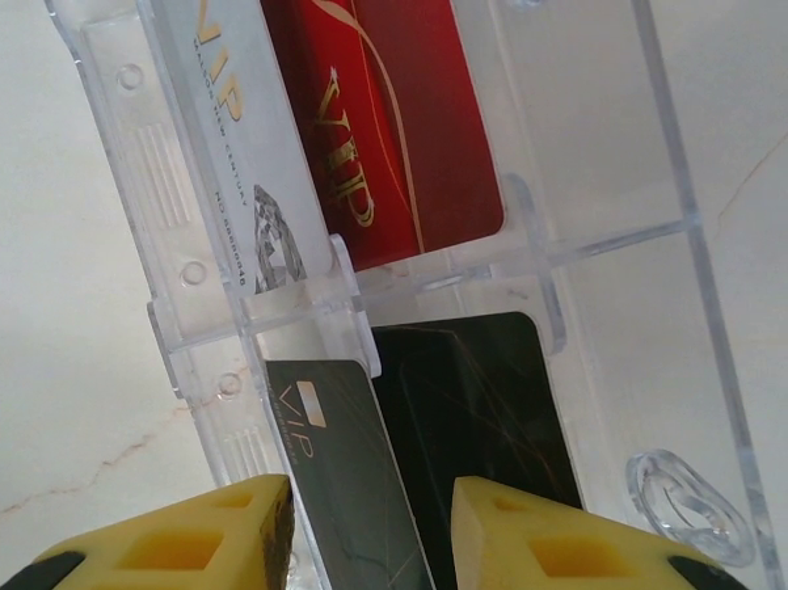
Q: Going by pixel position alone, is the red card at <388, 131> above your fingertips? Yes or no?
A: Yes.
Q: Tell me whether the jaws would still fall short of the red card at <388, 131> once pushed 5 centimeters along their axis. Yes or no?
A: No
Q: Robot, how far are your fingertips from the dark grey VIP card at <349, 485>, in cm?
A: Around 0.9 centimeters, I'd say.
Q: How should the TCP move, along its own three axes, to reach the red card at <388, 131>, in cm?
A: Shift 0.2 centimeters to the right, 6.1 centimeters up and 2.3 centimeters forward.
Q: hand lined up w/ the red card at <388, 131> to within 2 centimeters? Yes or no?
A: No
